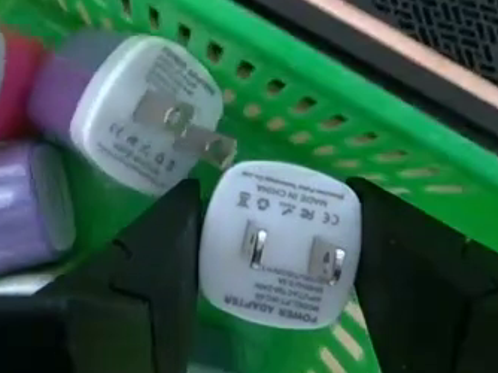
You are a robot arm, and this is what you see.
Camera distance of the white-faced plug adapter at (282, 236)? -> 8.5 cm
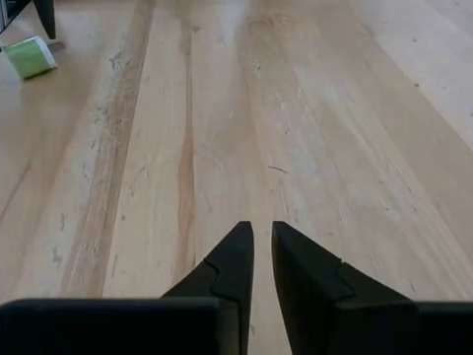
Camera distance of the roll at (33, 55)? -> 29.9 cm
